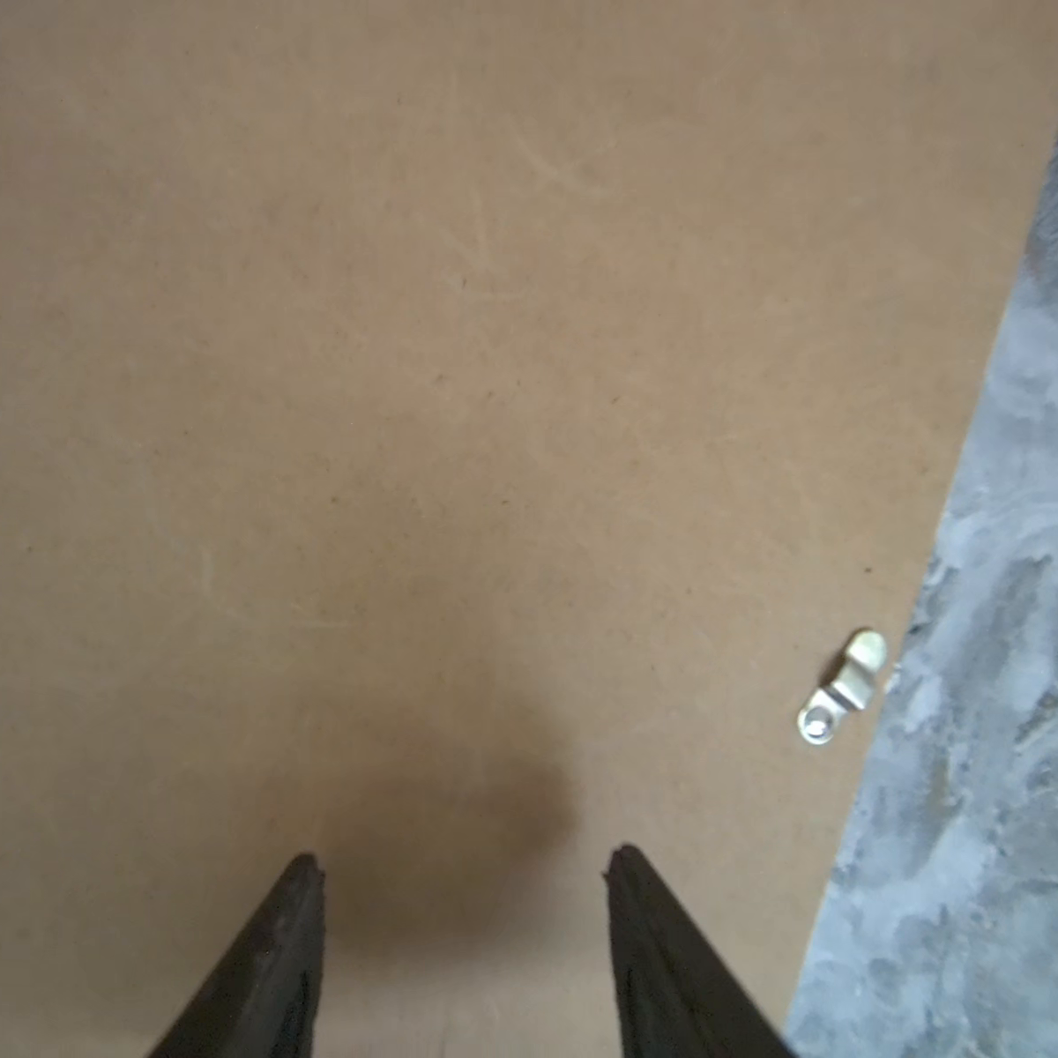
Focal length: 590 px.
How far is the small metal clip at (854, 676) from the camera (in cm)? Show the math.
Actual span ≈ 2.4 cm
Endpoints: (810, 742), (883, 636)
Span in the image = √((883 - 810)² + (742 - 636)²) = 129 px
Distance = focal length × actual span / span in the image = 590 × 2.4 / 129 = 11.0 cm
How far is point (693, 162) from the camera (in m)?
0.106
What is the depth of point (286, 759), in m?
0.103
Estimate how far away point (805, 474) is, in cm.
11.3
